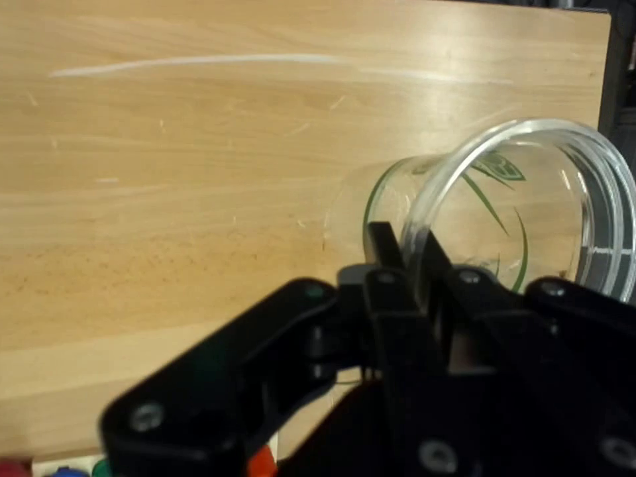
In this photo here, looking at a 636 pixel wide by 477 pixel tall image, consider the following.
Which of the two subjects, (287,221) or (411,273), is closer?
(411,273)

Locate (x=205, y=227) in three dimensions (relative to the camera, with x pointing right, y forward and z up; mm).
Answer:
(-98, 425, 9)

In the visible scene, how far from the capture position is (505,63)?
1.610ft

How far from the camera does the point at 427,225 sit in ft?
0.512

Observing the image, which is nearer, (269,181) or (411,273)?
(411,273)

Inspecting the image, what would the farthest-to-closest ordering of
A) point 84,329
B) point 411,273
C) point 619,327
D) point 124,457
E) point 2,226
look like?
1. point 84,329
2. point 2,226
3. point 411,273
4. point 619,327
5. point 124,457

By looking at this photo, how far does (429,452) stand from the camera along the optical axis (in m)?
0.067

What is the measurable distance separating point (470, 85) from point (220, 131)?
0.252 meters

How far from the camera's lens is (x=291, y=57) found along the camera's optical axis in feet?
1.369

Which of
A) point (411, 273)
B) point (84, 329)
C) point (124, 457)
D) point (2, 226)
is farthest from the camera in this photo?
point (84, 329)

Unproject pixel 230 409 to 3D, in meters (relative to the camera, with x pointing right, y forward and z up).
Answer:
(-0.015, 0.085, -0.030)

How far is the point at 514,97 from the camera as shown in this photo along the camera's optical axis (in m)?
0.504

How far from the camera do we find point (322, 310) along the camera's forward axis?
114 mm

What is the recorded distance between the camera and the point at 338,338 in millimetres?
121

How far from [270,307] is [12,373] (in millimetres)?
384

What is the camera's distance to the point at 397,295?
11.8cm

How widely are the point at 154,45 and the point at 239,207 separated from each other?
14.5cm

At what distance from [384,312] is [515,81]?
18.60 inches

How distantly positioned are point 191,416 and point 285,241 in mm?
373

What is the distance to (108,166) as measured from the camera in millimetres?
388

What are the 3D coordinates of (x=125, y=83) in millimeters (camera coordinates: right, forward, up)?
(-149, 379, 120)

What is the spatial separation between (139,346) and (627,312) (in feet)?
1.307
